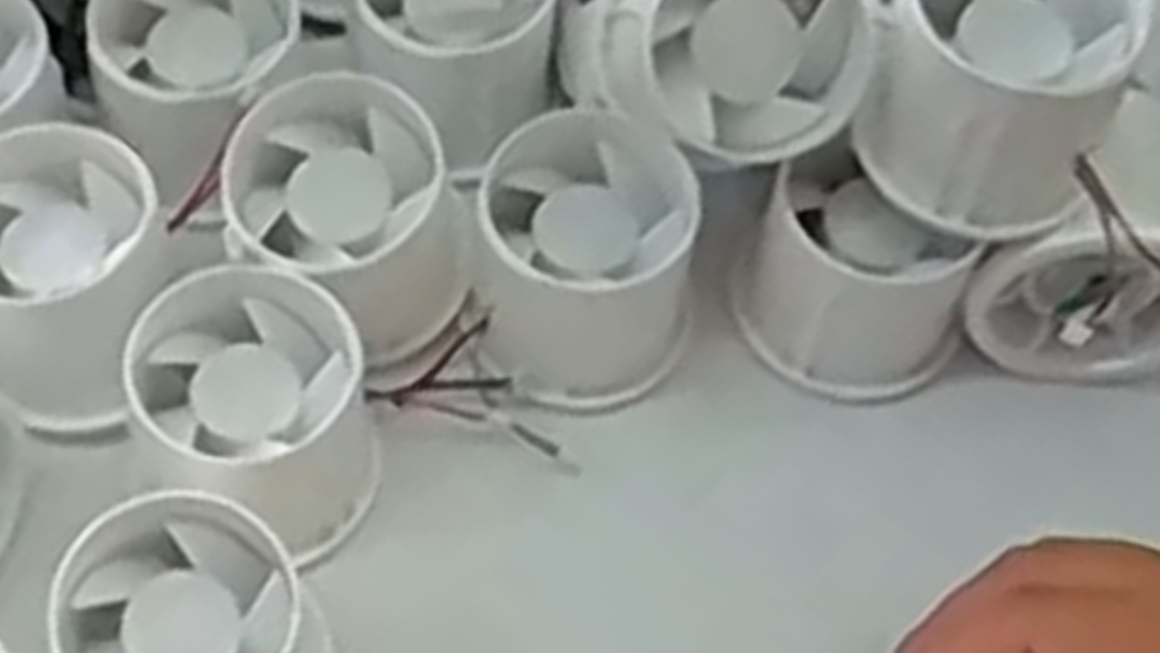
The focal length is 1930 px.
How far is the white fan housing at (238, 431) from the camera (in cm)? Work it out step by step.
Edge pixels: (298, 274), (300, 567)
True size ≈ 6.7 cm
Size in pixels = sqrt((300 - 298)^2 + (567 - 274)^2) = 293 px
Distance = focal length * true size / size in pixels = 1930 * 6.7 / 293 = 44.1 cm
